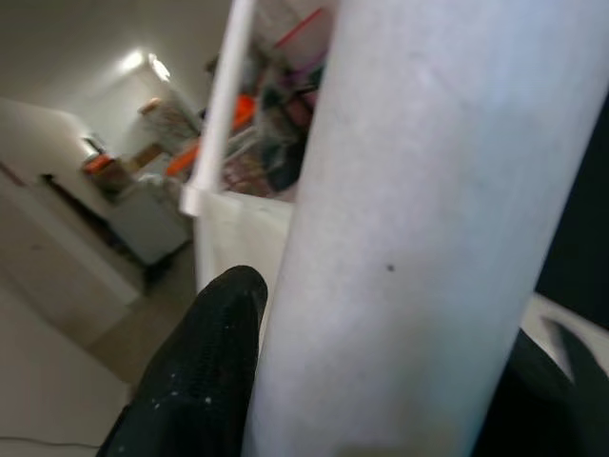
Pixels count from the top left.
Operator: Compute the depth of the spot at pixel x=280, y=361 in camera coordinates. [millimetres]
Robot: 64 mm
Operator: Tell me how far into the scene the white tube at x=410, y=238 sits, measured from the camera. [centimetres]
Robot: 5.4 cm
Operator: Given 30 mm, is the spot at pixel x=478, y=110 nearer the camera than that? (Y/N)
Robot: N
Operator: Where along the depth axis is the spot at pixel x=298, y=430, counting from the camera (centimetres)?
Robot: 6.1 cm
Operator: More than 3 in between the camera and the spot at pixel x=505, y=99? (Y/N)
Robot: N
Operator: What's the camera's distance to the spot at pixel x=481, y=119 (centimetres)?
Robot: 5.2 cm
